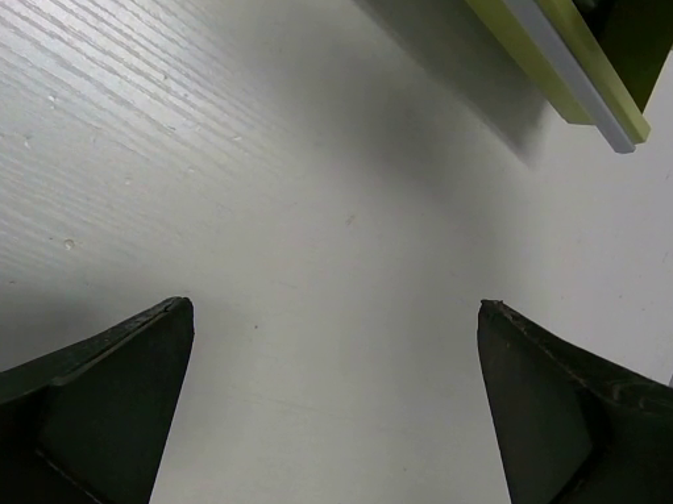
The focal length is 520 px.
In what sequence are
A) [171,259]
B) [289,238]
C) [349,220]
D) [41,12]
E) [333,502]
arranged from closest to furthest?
1. [41,12]
2. [171,259]
3. [289,238]
4. [349,220]
5. [333,502]

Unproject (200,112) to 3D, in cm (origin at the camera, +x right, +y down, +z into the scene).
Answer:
(-5.9, -6.1, 22.8)

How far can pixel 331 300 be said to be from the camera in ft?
0.971

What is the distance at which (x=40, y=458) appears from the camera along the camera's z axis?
0.263ft

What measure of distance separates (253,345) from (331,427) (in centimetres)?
8.6

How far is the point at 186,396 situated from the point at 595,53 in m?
0.273

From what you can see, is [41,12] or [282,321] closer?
[41,12]

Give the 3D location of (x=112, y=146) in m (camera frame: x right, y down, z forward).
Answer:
(-0.090, -0.042, 0.209)

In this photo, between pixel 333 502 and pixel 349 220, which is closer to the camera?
pixel 349 220

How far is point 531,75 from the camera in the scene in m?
0.310

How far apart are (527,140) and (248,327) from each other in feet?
0.808

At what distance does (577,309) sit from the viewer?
18.99 inches

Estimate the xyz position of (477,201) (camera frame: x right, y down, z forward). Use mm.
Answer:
(98, -35, 356)

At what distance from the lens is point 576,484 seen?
83mm

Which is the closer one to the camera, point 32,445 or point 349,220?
point 32,445

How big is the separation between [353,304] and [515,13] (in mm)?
175

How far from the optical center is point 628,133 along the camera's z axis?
1.022 feet

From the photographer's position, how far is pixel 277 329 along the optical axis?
27.8 cm

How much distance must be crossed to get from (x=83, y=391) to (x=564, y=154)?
40.4cm

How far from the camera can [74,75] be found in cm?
19.6

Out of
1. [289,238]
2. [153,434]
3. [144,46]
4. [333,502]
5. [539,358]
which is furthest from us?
[333,502]

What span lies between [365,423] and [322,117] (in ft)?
0.642

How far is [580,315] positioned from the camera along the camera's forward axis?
0.486 metres
